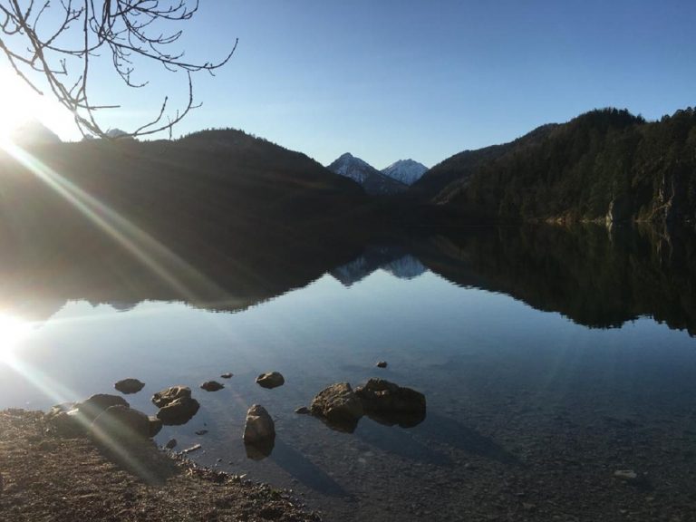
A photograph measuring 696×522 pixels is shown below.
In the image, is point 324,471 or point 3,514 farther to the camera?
point 324,471

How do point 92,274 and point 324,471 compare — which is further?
point 92,274

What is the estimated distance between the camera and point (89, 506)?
9758 millimetres

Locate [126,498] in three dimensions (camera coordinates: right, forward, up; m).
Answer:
(-4.59, 10.25, -4.93)

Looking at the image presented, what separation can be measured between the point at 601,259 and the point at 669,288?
72.9 feet

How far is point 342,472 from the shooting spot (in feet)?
41.6

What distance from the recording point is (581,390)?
18.4 meters

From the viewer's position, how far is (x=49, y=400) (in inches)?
756

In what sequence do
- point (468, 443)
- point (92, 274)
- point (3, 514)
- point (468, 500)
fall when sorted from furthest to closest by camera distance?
point (92, 274) > point (468, 443) > point (468, 500) > point (3, 514)

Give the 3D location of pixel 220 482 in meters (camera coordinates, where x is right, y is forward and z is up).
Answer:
(-3.09, 12.02, -5.38)

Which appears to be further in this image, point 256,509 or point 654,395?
point 654,395

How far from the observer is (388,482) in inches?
476

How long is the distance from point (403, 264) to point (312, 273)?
15.3 m

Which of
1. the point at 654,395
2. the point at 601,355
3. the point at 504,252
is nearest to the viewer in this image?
the point at 654,395

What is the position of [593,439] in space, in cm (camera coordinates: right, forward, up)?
(701, 1415, -509)

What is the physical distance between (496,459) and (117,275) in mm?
54761

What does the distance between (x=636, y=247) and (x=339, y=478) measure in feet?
251

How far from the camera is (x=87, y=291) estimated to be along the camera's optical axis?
47750 mm

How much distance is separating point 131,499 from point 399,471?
6270 millimetres

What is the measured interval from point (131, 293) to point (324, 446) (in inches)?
1473

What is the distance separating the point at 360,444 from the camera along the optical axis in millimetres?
14336

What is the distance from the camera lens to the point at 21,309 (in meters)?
39.4

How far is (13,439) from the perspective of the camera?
531 inches
